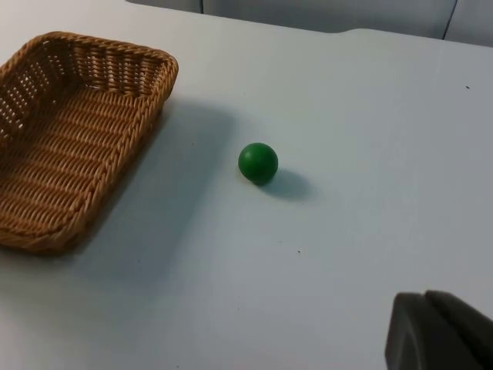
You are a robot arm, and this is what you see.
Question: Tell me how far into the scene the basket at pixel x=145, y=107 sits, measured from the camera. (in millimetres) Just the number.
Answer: 515

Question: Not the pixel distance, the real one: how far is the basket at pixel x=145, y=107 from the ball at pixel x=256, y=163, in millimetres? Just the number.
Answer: 140

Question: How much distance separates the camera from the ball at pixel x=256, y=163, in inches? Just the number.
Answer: 19.1

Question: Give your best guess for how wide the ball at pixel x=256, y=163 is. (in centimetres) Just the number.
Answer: 4.3

